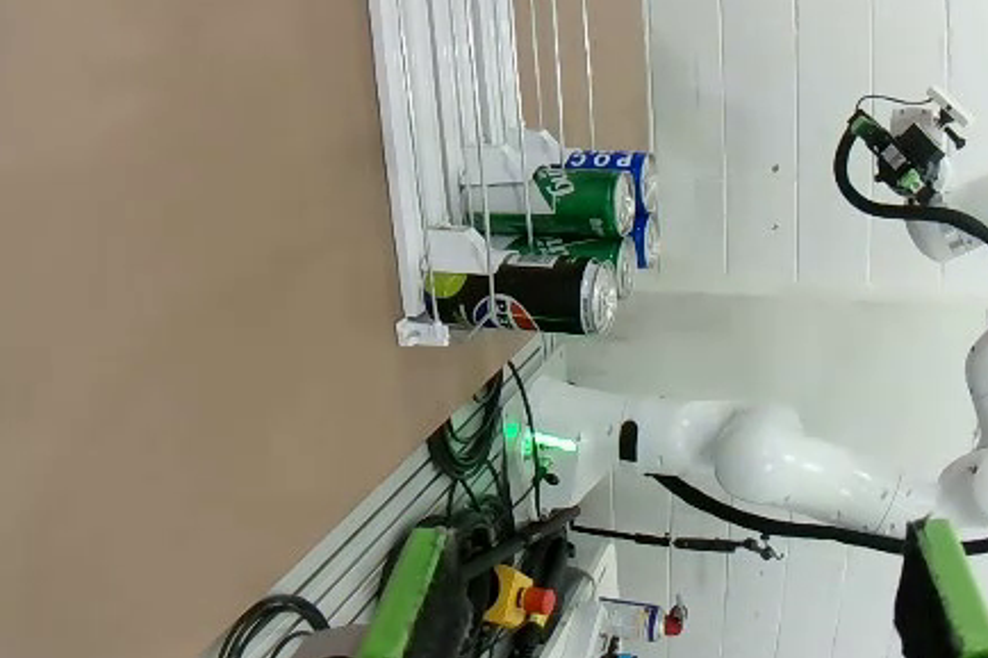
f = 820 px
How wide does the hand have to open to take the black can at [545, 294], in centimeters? 5.1 centimeters
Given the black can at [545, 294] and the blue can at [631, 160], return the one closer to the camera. the black can
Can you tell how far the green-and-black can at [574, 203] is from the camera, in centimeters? 62.3 centimeters
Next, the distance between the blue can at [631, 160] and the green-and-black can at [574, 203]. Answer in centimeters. 8.5 centimeters
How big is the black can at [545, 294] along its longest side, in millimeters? 138 millimeters
